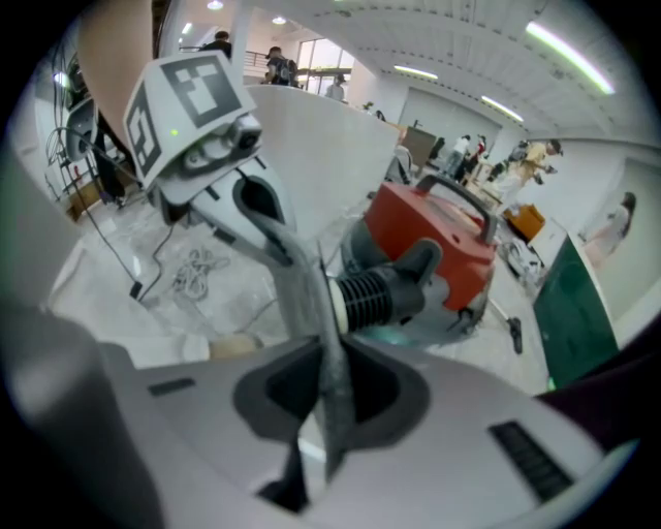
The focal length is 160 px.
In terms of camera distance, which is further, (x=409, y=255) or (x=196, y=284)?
(x=196, y=284)

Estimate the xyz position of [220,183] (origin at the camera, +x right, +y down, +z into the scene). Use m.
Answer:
(-0.095, -0.064, 0.104)

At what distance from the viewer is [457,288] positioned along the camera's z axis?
0.148 meters

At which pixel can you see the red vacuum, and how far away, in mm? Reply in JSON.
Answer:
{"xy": [439, 232], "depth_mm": 134}

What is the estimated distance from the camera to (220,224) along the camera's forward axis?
106 millimetres

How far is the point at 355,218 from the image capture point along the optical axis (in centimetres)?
99.4

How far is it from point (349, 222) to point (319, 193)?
36.7 cm

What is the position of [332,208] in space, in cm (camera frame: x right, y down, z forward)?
(-1.5, -27.8, 80.3)

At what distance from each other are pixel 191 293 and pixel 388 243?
64.2 cm

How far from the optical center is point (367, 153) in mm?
799

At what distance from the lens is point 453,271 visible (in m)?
0.139

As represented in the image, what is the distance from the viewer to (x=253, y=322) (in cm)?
43.9

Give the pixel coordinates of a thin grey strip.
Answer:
(324,362)

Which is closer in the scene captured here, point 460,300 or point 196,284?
point 460,300

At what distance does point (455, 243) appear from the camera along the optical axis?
0.132 m

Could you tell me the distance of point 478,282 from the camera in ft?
0.446

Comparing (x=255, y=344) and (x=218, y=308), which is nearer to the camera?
(x=255, y=344)

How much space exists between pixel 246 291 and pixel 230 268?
0.460 ft

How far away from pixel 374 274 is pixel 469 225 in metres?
0.179
